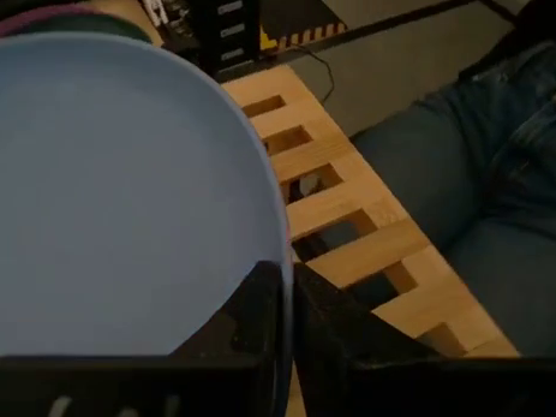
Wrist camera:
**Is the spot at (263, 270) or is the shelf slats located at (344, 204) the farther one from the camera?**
The shelf slats located at (344, 204).

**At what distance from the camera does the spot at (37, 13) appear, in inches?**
About 17.2 in.

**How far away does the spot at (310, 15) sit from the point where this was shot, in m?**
About 1.916 m.

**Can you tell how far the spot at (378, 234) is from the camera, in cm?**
About 16.4 cm.

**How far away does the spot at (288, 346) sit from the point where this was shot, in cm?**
About 9.3 cm.

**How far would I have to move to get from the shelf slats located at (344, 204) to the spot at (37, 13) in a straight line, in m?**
About 0.466 m.

